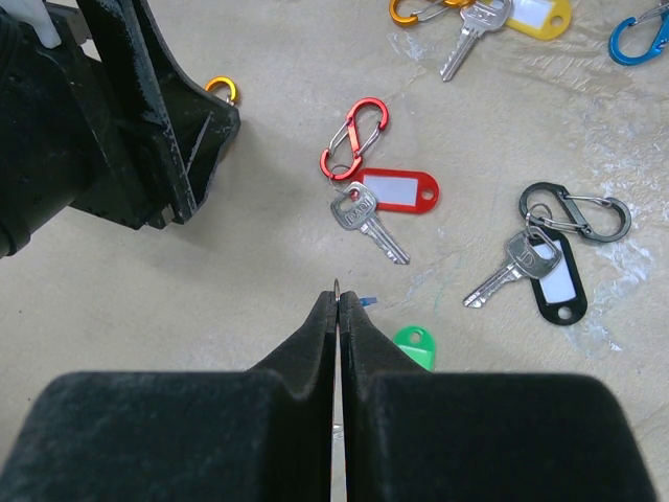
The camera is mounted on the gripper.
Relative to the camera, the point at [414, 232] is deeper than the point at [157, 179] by 0.045 metres.
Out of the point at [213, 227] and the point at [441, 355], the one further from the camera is the point at [213, 227].
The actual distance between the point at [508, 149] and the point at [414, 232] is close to 0.065 metres.
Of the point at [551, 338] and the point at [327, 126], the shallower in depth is the point at [551, 338].
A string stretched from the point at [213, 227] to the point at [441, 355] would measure 0.151 metres.
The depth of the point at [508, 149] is 0.214 metres.
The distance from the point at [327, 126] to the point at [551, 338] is 0.165 metres.
